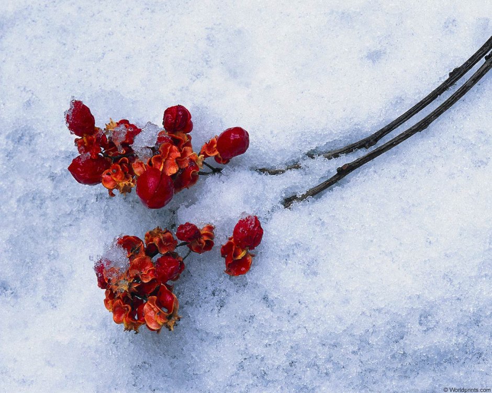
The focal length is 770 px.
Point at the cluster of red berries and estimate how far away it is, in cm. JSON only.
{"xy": [149, 172], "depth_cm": 14.0}
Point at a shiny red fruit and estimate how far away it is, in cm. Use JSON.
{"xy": [155, 188], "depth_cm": 14.0}
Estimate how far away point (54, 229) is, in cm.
15.9
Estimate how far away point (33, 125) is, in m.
0.164
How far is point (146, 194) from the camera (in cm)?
14.0
